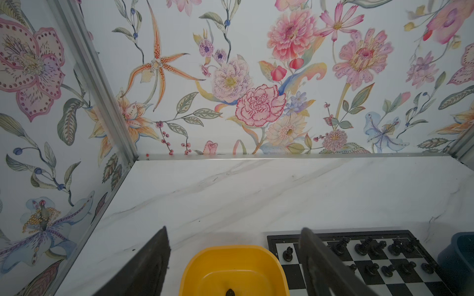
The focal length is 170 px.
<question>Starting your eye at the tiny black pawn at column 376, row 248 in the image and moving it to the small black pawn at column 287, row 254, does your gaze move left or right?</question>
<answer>left</answer>
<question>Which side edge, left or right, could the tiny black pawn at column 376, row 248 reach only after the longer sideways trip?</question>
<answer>left</answer>
